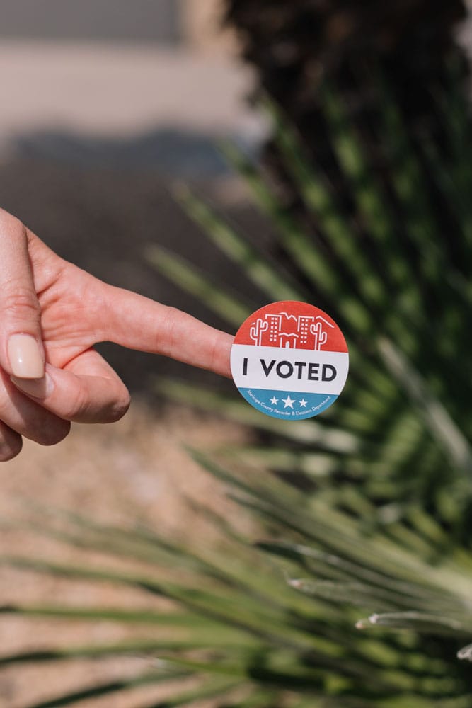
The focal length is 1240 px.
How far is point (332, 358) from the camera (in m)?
0.520
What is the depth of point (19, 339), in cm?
51.3
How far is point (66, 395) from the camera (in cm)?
51.7
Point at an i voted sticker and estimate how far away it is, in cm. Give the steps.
Position in the image: (290, 360)
Endpoints: (257, 310), (321, 412)
Apparent size = sqrt((321 - 257)^2 + (412 - 310)^2) = 120 px
Physical size: about 5.0 cm
Depth = focal length * physical size / apparent size = 1240 * 5.0 / 120 = 51.7 cm
